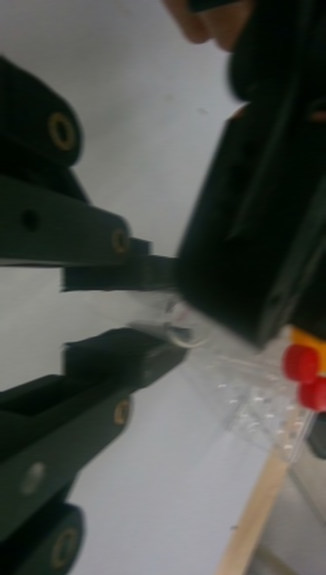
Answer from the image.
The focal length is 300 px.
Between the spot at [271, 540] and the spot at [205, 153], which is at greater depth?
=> the spot at [271, 540]
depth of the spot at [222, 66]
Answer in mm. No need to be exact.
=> 295mm
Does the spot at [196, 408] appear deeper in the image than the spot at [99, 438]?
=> yes
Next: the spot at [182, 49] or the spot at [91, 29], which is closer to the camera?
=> the spot at [91, 29]
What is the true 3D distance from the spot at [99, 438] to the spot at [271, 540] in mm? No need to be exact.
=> 2169mm
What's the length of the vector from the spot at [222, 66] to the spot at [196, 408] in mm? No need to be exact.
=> 343mm
